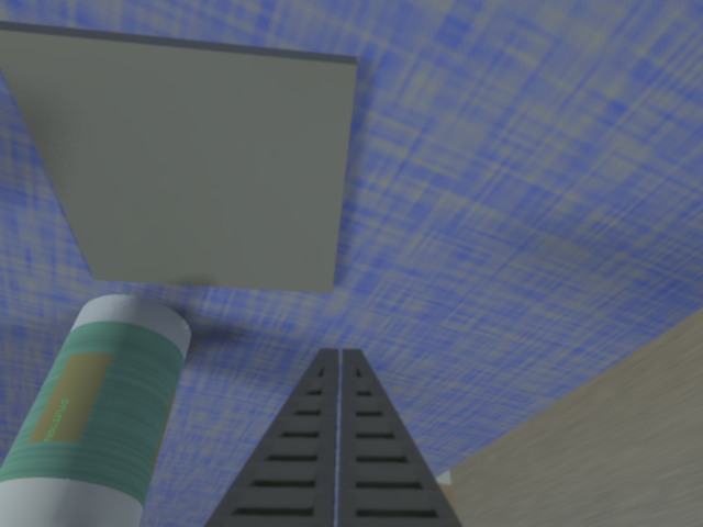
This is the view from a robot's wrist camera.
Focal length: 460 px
- If I wanted my jaws lined up with the tile, how far would I slide sideways?
- left: 5.1 cm
- What's the spacing between the jaw tips and the bottle?
- 11.4 cm
- Measure the sideways offset of the spot at (63, 362) from the jaws.
- left: 11.6 cm
- is the spot at (577, 306) on the gripper's right side
(yes/no)
- yes
- Suppose you drive the end effector forward by 4 cm. Would you still come up short of the tile? (yes/no)
- yes
- How distant is the spot at (637, 317) from the gripper fingertips?
- 18.3 cm
